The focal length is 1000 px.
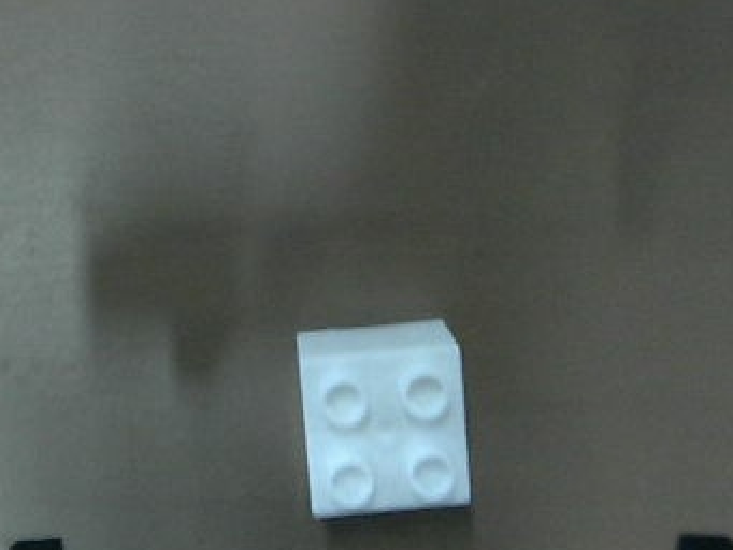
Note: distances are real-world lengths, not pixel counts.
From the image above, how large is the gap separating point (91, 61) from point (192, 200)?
35 millimetres

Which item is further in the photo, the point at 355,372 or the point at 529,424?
the point at 529,424

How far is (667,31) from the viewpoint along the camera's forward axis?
20.6 cm

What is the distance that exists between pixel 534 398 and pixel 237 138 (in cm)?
8.4

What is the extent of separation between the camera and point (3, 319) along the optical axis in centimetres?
20.4

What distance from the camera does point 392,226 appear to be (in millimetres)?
209

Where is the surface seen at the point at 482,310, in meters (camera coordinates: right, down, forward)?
(0.024, 0.007, 0.214)

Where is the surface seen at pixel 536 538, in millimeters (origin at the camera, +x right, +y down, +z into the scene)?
(36, 57, 225)

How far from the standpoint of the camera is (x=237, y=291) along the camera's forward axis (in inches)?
8.20

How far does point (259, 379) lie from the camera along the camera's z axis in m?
0.212

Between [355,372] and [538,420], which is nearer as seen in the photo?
[355,372]

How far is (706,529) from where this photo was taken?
228 millimetres

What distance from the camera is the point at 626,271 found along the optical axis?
215 millimetres

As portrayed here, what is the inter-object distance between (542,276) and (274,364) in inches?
2.34

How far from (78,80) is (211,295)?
5.2 centimetres

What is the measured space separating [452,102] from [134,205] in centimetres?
6.9

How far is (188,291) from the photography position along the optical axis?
207 millimetres

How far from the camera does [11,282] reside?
8.00 inches

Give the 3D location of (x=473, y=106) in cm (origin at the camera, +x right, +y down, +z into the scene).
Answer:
(2.2, -3.5, 20.5)
